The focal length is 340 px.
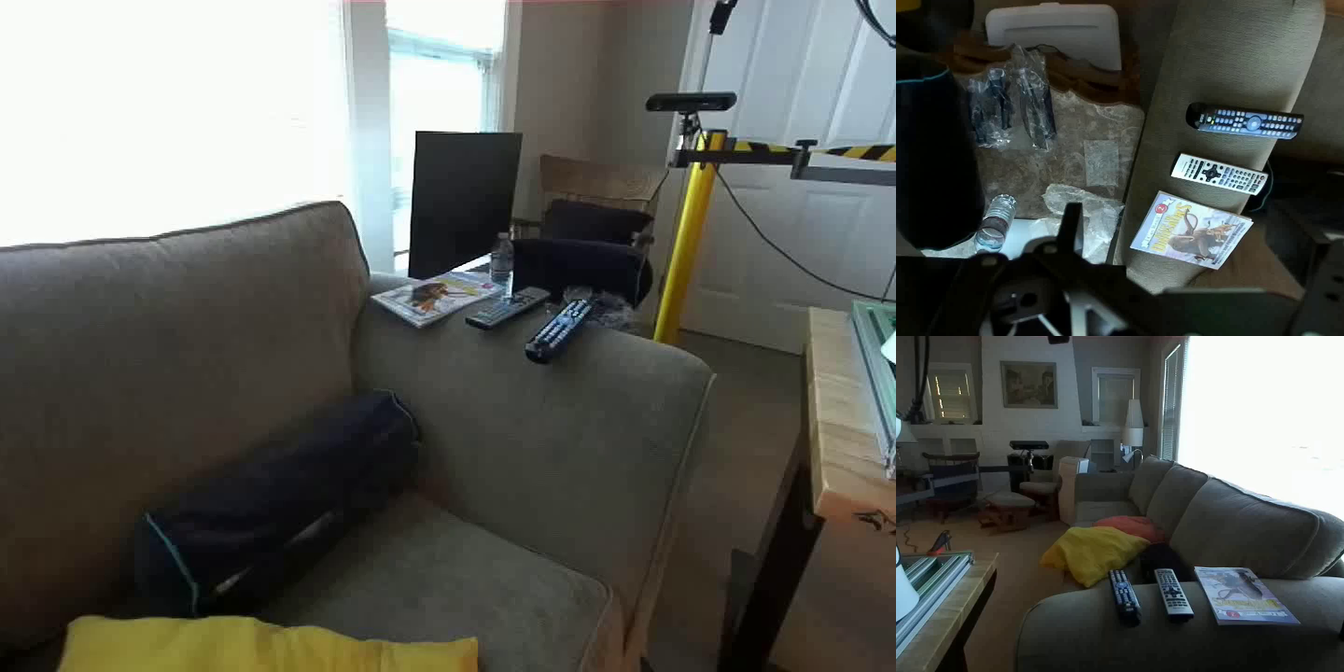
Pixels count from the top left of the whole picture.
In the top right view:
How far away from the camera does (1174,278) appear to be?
2.653 feet

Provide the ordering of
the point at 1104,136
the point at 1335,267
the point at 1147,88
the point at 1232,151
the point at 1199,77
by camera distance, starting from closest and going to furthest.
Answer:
the point at 1335,267 → the point at 1199,77 → the point at 1232,151 → the point at 1104,136 → the point at 1147,88

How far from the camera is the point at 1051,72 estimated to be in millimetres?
787

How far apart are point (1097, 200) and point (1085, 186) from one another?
4.6 centimetres

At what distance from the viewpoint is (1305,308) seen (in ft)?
0.260

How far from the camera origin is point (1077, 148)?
31.74 inches

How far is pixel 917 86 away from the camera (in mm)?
606

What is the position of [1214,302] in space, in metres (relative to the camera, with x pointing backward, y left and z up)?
(-0.093, -0.025, -0.036)

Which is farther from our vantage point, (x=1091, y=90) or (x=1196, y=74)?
(x=1091, y=90)

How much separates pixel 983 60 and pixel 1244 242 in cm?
77.8

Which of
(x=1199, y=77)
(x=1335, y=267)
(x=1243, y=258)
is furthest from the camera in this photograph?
(x=1243, y=258)

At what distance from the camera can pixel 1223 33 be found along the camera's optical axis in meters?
0.565

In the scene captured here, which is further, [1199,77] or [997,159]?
[997,159]

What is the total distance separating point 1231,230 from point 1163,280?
20.0cm

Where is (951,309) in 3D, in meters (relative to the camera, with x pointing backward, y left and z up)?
(-0.087, 0.043, -0.036)

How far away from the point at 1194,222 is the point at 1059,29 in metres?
0.765

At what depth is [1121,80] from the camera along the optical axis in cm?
91.5

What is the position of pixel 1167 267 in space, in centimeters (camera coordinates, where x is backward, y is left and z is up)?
(-79.3, -10.9, -23.1)

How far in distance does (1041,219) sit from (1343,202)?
769 millimetres

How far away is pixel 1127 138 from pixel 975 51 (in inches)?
15.68

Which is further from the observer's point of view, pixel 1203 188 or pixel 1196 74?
pixel 1203 188

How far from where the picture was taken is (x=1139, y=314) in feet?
0.258

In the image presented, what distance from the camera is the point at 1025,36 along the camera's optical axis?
1.114 meters
